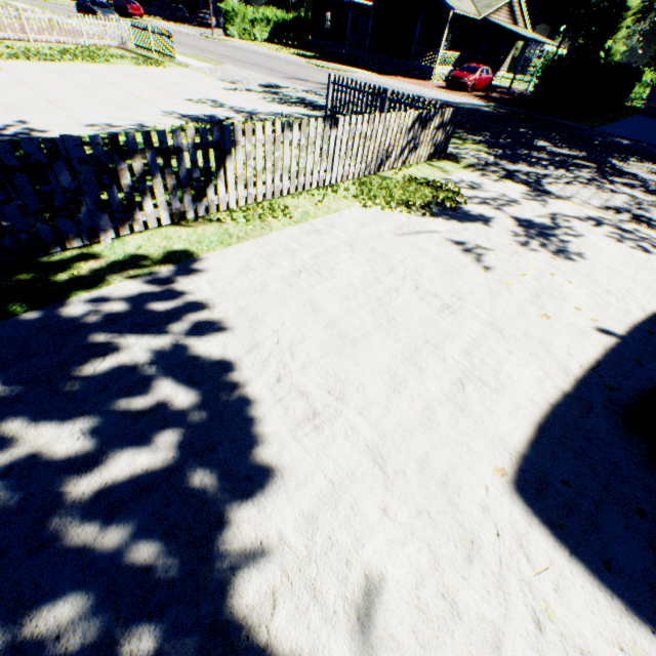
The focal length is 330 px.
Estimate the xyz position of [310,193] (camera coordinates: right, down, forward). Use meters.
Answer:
(-0.36, -2.70, 6.56)

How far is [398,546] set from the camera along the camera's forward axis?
7.41 ft

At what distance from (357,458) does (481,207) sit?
6.76 m

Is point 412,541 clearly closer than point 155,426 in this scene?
Yes

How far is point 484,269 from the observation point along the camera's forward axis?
17.3ft

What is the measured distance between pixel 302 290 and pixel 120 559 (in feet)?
10.1

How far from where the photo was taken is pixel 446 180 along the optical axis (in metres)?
8.42

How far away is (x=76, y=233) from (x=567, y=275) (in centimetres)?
731

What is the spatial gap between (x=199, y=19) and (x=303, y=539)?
60390 mm

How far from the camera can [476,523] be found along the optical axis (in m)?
2.44

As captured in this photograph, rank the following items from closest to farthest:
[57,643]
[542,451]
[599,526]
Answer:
1. [57,643]
2. [599,526]
3. [542,451]

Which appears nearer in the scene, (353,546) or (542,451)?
(353,546)

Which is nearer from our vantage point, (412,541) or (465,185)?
(412,541)

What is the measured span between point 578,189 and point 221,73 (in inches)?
675

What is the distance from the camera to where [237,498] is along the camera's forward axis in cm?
236

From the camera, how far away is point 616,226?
24.7 feet

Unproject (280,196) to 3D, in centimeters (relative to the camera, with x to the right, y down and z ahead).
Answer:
(-92, -253, 630)

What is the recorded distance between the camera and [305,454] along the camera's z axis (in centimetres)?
266

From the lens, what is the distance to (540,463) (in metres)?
2.86

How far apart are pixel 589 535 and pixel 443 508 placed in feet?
3.67

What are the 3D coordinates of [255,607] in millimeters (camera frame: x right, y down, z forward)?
(-427, 1652, 1939)

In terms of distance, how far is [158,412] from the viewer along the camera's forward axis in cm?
277

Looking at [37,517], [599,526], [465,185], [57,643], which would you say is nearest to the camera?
[57,643]
